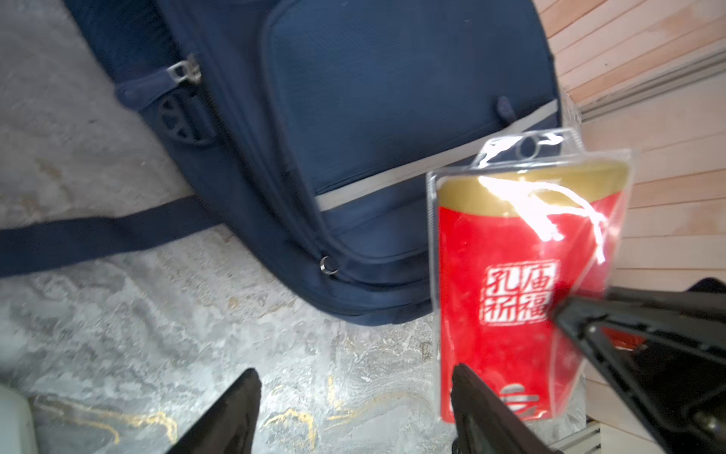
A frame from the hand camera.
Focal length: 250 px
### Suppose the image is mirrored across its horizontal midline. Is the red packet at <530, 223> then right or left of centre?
right

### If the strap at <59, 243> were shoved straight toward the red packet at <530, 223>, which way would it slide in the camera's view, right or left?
right

